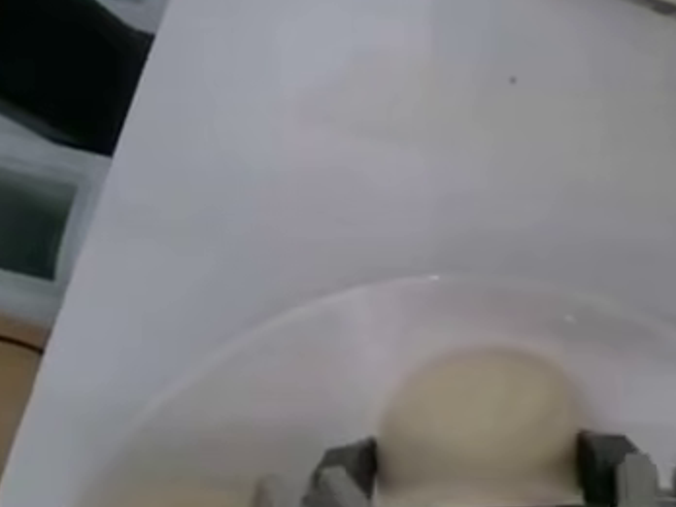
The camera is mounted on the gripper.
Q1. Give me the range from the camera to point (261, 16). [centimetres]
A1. around 29.7 centimetres

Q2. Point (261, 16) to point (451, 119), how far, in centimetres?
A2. around 9.5 centimetres

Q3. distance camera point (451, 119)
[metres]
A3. around 0.277 metres

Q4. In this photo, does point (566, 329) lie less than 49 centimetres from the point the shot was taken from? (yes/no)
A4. yes

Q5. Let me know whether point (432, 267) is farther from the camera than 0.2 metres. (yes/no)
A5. yes

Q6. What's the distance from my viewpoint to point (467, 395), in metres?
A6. around 0.226 metres

